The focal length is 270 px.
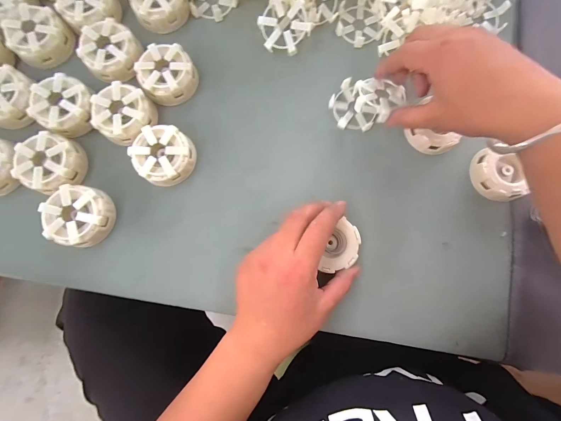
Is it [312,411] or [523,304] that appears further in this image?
[523,304]

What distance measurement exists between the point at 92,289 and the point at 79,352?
8.7 centimetres

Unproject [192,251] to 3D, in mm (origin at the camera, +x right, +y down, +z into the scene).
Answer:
(-99, 46, 306)

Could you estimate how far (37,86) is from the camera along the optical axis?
283 mm

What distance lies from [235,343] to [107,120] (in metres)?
0.258

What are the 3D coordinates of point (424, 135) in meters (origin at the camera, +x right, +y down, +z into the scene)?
(0.157, -0.081, 0.296)

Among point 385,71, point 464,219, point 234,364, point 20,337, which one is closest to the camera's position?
point 234,364

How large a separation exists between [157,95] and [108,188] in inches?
4.56

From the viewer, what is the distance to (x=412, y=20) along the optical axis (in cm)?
30.2

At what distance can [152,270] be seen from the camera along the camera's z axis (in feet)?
0.976

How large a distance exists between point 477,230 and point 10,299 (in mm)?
1248

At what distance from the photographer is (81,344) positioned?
30.8 cm

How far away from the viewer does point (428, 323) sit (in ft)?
0.958

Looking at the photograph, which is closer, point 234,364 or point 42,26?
point 234,364

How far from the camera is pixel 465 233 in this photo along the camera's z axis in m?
0.309

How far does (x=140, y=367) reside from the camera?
12.95 inches

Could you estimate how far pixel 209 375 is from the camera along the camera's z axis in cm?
24.4

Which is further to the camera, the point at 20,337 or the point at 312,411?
the point at 20,337

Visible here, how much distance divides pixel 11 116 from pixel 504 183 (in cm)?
52.5

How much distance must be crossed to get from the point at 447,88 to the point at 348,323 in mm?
236

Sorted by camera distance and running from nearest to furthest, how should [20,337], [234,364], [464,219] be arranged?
[234,364] < [464,219] < [20,337]

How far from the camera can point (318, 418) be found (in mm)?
241

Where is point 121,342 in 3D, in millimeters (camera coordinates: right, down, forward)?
(-187, 155, 319)
